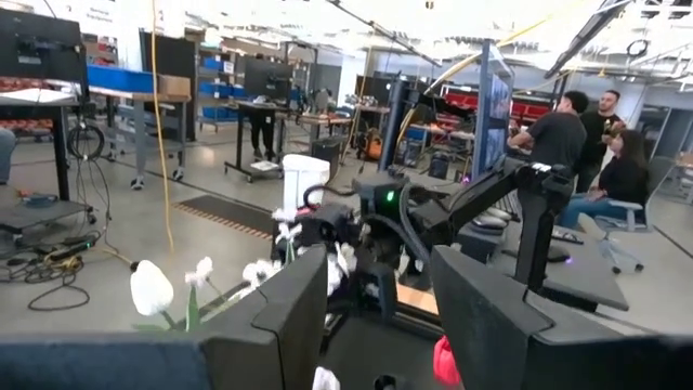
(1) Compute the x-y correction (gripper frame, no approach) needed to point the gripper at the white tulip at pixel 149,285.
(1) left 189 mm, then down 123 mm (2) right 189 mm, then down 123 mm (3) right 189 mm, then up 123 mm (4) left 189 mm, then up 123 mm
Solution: 1
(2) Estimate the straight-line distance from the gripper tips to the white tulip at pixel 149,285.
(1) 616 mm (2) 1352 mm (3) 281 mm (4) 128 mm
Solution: 3
